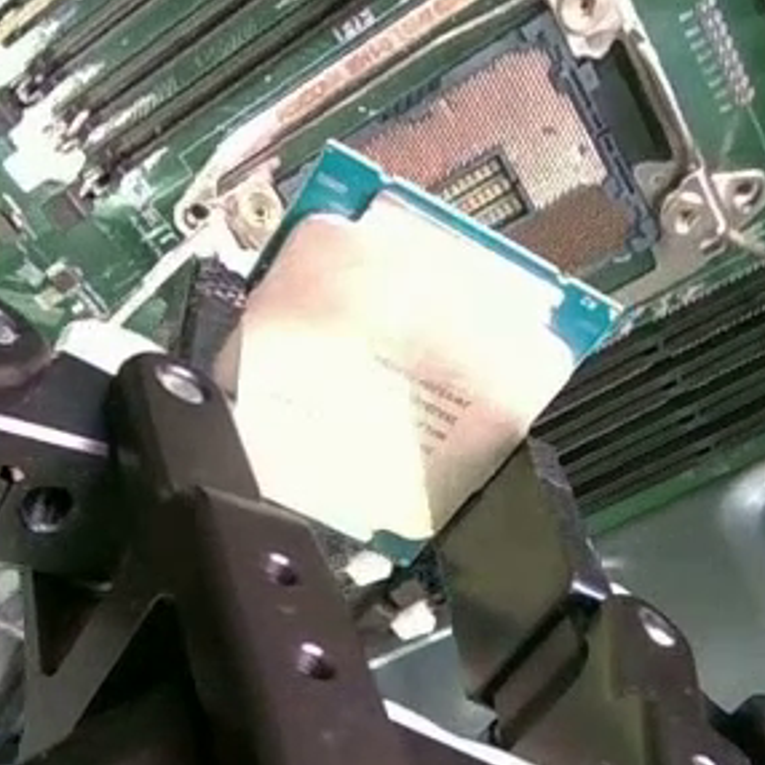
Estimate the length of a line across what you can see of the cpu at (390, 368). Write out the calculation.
Physical size ~ 4.3 cm
Edges: (253, 287), (516, 442)
Apparent size = sqrt((516 - 253)**2 + (442 - 287)**2) = 305 px
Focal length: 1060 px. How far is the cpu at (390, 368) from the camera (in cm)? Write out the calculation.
Distance = focal length * physical size / apparent size = 1060 * 4.3 / 305 = 14.9 cm
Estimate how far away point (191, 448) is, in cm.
10.3
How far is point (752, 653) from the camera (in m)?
0.213
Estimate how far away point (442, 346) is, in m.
0.142
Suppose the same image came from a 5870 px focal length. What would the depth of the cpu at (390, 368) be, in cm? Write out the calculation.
Distance = focal length * physical size / apparent size = 5870 * 4.3 / 305 = 82.8 cm
